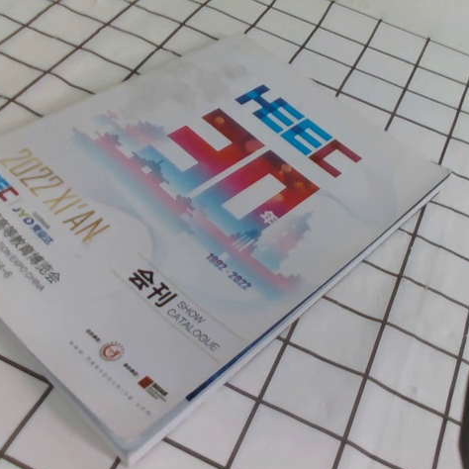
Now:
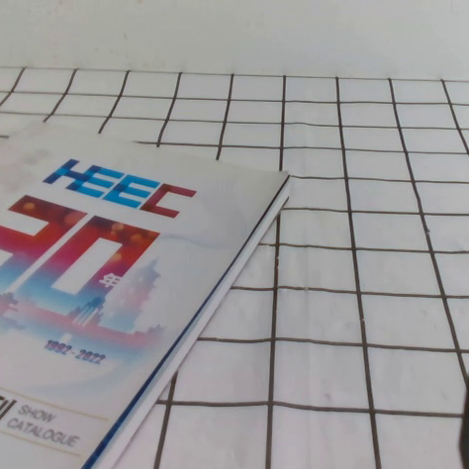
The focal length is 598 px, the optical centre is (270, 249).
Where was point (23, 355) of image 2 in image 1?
[189, 259]
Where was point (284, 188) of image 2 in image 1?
[441, 184]
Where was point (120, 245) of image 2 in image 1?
[284, 187]
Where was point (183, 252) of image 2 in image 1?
[334, 214]
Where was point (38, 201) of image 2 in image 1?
[227, 118]
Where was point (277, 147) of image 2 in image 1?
[445, 134]
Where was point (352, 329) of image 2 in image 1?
[454, 341]
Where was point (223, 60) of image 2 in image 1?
[426, 21]
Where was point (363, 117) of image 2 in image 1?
out of view
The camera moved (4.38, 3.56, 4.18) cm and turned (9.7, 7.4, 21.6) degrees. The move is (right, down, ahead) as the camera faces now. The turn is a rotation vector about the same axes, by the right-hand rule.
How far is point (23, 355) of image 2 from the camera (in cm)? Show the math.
Match in image 1: (189, 259)
Lens distortion: small
With the camera's turn undone = (189, 259) rotated by (-9.7, -7.4, -21.6) degrees = (137, 407)
Parallax in x = 137 - 23 = 114 px
Pixels from centre = 137 - 270 = -133 px
Depth = (focal length * move right - pixels from centre * move ahead) / parallax = (598 * 4.38 - (-133) * 4.18) / 114 = (2619.24 - (-555.94)) / 114 = 3175.18 / 114 = 27.9 cm
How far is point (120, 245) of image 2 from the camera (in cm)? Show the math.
Match in image 1: (284, 187)
Lens distortion: small
With the camera's turn undone = (284, 187) rotated by (-9.7, -7.4, -21.6) degrees = (203, 300)
Parallax in x = 203 - 120 = 83 px
Pixels from centre = 203 - 270 = -67 px
Depth = (focal length * move right - pixels from centre * move ahead) / parallax = (598 * 4.38 - (-67) * 4.18) / 83 = (2619.24 - (-280.06)) / 83 = 2899.3 / 83 = 34.9 cm
